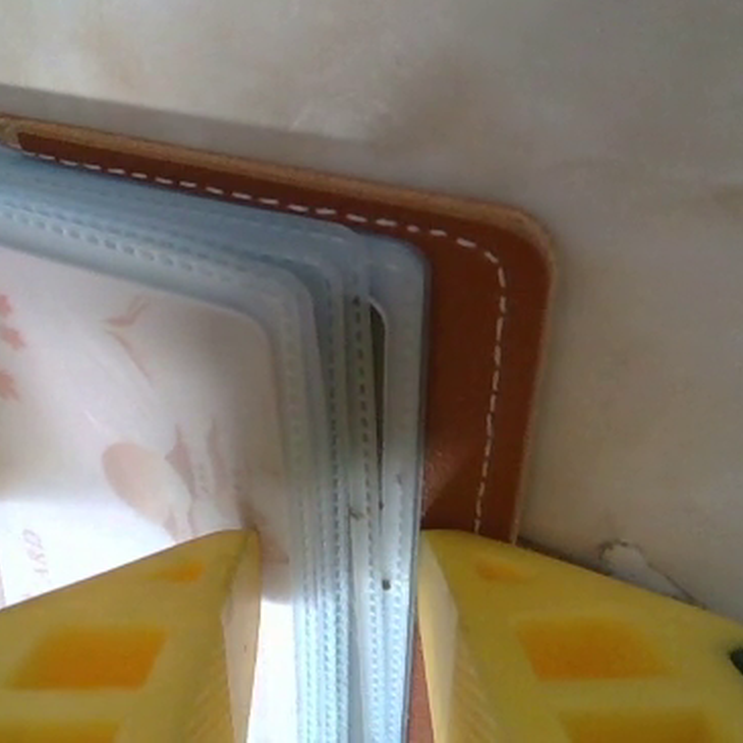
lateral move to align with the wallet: Left: 1.7 centimetres.
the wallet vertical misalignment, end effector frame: Up: 3.0 centimetres.
